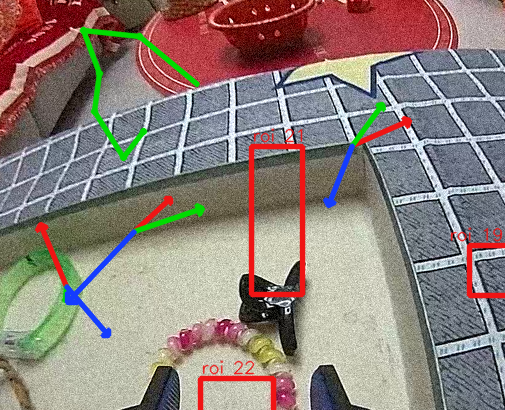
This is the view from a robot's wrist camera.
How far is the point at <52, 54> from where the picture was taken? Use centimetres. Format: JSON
{"result_cm": 137.5}

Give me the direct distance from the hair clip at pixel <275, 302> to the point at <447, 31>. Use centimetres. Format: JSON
{"result_cm": 65.0}

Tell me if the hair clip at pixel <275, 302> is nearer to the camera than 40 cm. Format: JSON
{"result": true}

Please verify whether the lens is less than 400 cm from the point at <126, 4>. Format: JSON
{"result": true}

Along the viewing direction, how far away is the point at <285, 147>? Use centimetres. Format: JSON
{"result_cm": 24.9}

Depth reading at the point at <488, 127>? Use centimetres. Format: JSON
{"result_cm": 22.2}

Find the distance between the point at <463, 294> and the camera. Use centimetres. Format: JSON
{"result_cm": 15.3}

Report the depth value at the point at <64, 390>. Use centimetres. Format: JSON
{"result_cm": 16.5}

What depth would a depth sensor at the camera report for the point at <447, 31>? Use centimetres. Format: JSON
{"result_cm": 57.5}

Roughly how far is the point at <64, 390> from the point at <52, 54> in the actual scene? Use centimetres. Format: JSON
{"result_cm": 160.1}

